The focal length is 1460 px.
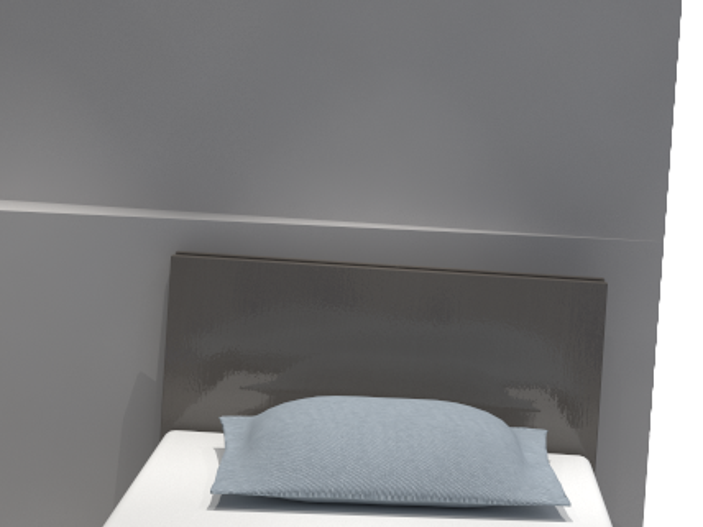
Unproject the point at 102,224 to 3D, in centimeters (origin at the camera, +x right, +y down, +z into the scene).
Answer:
(-59, -10, 353)

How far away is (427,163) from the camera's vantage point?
11.9 feet

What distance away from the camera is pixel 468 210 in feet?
11.9

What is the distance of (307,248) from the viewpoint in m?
3.56

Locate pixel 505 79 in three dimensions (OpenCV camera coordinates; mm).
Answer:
(380, -455, 3572)

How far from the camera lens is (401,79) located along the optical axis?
3.59 m

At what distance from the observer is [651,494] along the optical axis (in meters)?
4.55

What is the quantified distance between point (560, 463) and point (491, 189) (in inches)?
27.8

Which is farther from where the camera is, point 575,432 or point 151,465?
point 575,432

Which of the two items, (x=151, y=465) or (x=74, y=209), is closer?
(x=151, y=465)

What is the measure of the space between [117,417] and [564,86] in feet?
4.45

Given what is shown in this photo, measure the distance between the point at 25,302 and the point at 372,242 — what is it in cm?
84

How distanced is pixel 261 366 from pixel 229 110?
2.11 feet

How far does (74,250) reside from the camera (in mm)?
3535

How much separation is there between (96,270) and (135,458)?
1.55 feet

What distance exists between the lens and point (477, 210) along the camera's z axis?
3.63m

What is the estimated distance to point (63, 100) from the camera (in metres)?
3.65

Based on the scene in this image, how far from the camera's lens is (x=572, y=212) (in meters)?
3.61

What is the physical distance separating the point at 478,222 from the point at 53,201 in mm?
1063

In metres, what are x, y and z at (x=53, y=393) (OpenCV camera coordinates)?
(-0.71, 0.31, 3.59)
